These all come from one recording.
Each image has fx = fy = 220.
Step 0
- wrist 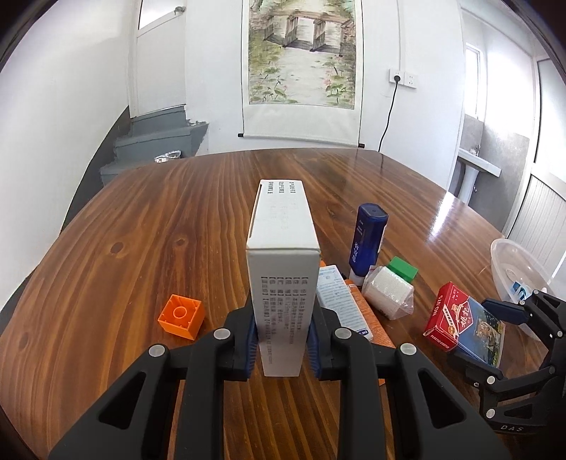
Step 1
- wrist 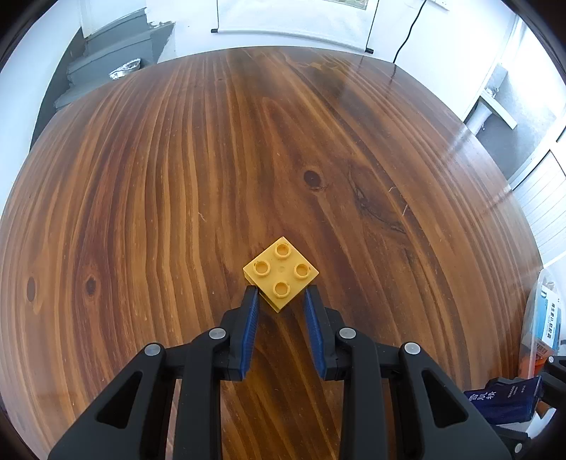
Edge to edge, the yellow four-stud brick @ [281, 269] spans 3 cm.
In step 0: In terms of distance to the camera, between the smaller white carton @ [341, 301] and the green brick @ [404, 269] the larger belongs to the green brick.
